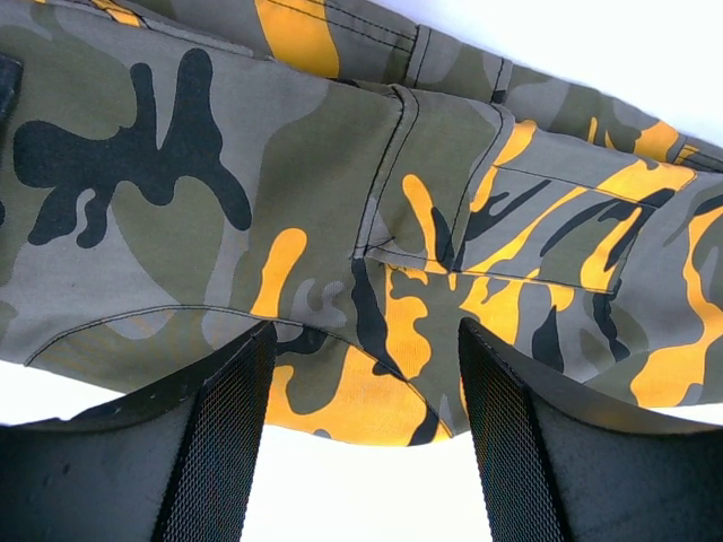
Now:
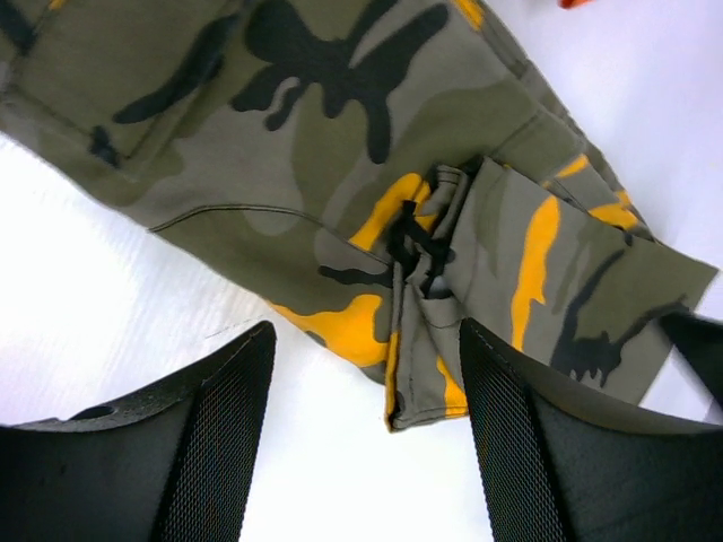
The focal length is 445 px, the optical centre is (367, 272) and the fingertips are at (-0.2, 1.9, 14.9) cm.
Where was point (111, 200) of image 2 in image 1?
out of view
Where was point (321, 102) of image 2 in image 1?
[142, 195]
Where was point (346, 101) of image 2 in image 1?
[174, 182]
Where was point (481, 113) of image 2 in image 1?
[333, 136]
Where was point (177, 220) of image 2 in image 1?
[39, 352]
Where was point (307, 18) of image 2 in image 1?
[73, 127]
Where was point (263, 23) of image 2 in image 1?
[25, 154]
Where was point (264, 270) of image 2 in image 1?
[146, 374]
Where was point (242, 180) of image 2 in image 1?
[86, 299]
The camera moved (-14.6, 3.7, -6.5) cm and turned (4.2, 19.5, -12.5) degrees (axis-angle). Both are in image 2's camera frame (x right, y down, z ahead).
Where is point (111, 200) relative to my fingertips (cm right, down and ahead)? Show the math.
In image 1: out of view, so can't triangulate
Estimated depth ~ 20.3 cm
Right of the camera ~ -11.9 cm
Down from the camera ~ -3.4 cm
From the fingertips = (right, down, depth) - fingertips = (-11.9, -3.4, 20.3) - (-0.2, 1.9, 14.9) = (-11.7, -5.3, 5.4) cm
Would the fingertips close on that exact spot? no
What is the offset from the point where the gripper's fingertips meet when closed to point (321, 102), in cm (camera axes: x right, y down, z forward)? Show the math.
In image 1: (142, 195)
Lens distortion: small
With the camera's turn undone = (142, 195) rotated by (-4.2, -19.5, 12.5) degrees = (-63, 134)
Shift in x = -63 - 321 = -384 px
Pixels from centre = -63 - 367 = -430 px
Depth = (focal length * move right - pixels from centre * move ahead) / shift = (445 * (-14.6) - (-430) * (-6.5)) / (-384) = (-6497 - 2795) / (-384) = -9292 / (-384) = 24.2 cm
Right of the camera ~ -2.5 cm
Down from the camera ~ -9.4 cm
From the fingertips = (right, down, depth) - fingertips = (-2.5, -9.4, 24.2) - (-0.2, 1.9, 14.9) = (-2.3, -11.3, 9.3) cm
Would the fingertips close on that exact spot? no
